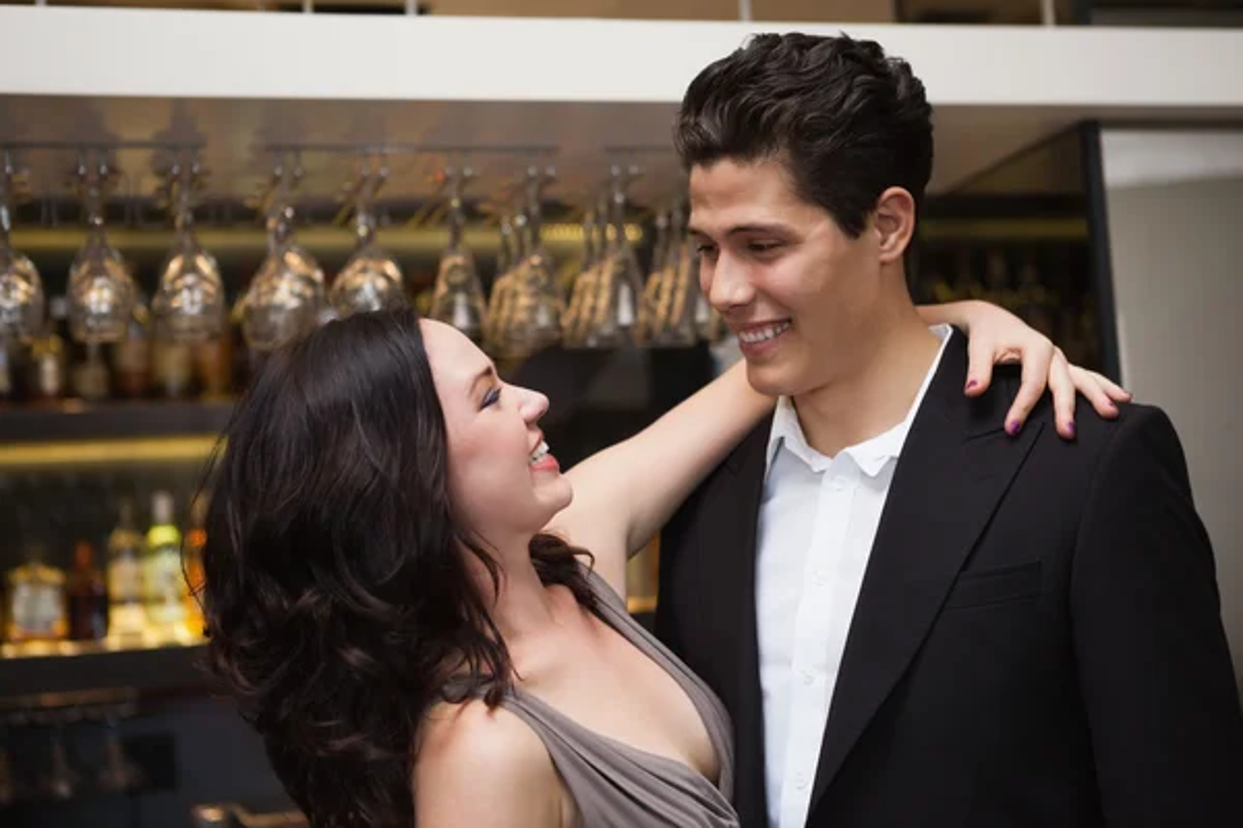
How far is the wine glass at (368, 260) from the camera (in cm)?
258.8
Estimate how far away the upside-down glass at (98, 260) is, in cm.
250.6
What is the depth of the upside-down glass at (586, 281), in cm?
284.8
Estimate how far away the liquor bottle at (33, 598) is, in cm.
361.1
